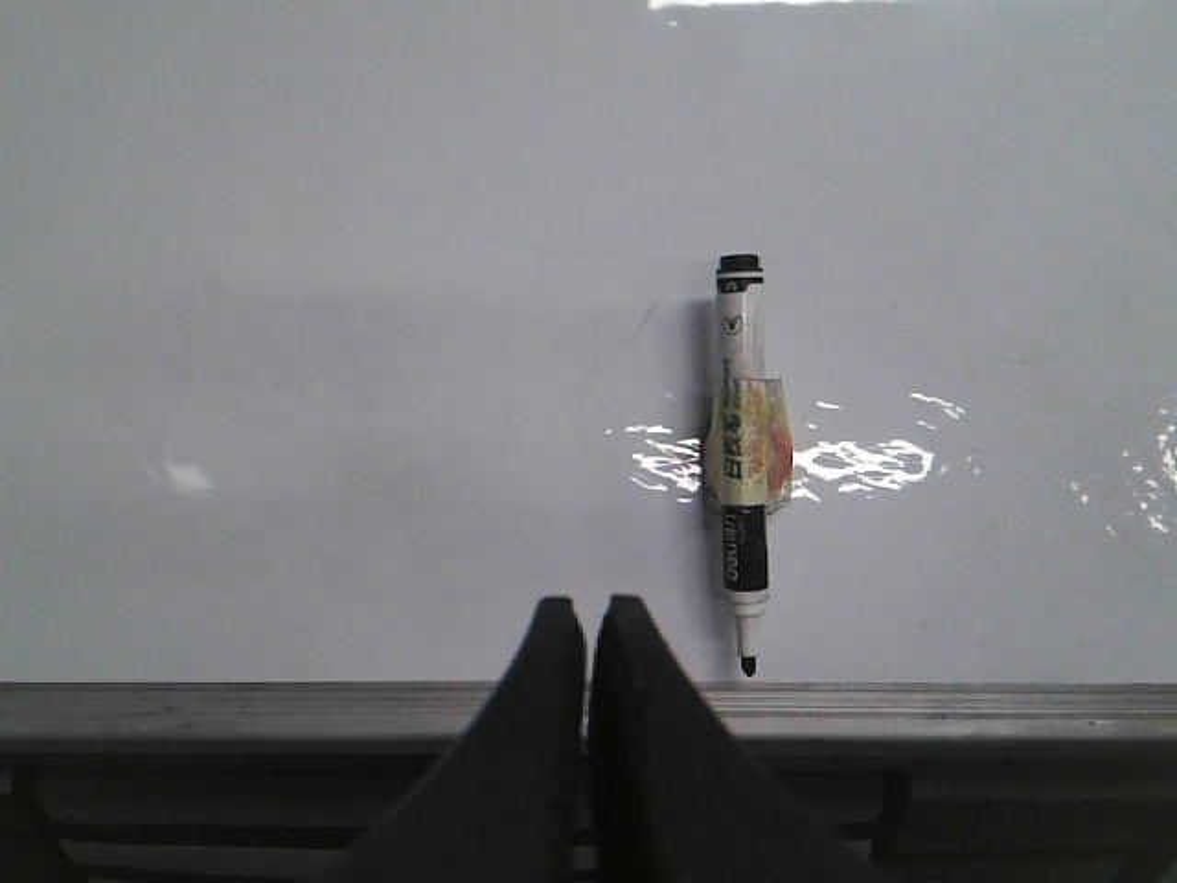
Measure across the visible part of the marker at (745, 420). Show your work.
Physical span ≈ 13.1 cm
Edges: (740, 657), (750, 254)
Span in pixels = √((750 − 740)² + (657 − 254)²) = 403 px
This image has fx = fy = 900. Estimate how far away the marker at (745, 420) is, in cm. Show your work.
Distance from the camera = focal length × physical span / span in pixels = 900 × 13.1 / 403 = 29.3 cm
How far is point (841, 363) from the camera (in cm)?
31.4
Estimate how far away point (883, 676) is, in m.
0.316
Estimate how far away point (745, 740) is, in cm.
31.1
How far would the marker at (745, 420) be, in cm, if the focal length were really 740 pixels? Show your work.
Distance from the camera = focal length × physical span / span in pixels = 740 × 13.1 / 403 = 24.1 cm
